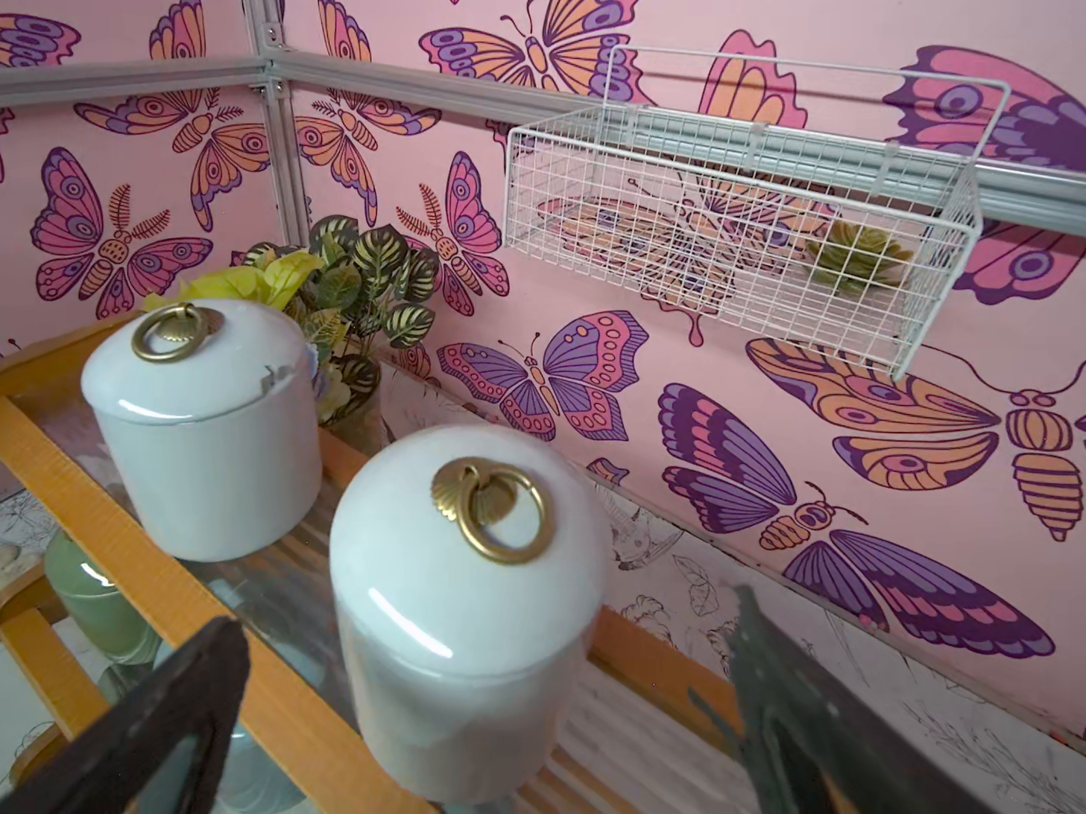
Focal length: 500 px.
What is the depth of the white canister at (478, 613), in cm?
11.9
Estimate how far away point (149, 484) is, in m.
0.179
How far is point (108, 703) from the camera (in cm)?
28.9
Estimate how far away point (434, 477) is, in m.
0.130
